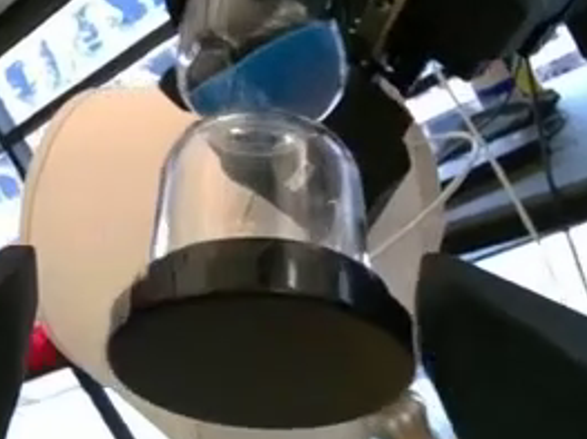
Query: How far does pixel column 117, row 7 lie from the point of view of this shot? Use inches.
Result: 140.7 in, roughly.
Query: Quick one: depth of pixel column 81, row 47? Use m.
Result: The camera is 3.715 m from pixel column 81, row 47.
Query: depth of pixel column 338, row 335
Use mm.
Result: I'd say 100 mm.
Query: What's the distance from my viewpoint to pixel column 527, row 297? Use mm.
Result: I'd estimate 95 mm.
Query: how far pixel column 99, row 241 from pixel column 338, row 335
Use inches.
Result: Approximately 14.1 in.
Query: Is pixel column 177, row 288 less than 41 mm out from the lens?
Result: no
